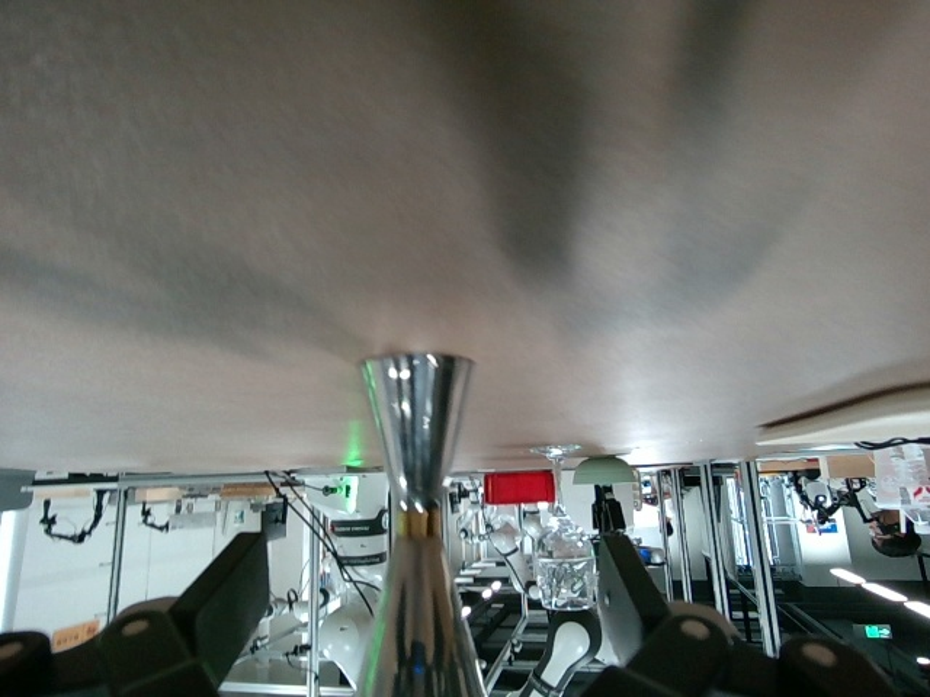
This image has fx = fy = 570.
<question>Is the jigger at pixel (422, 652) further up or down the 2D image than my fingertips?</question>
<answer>down</answer>
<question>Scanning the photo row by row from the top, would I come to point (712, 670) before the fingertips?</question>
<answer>no</answer>
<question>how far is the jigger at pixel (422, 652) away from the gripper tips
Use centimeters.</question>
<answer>2.4</answer>
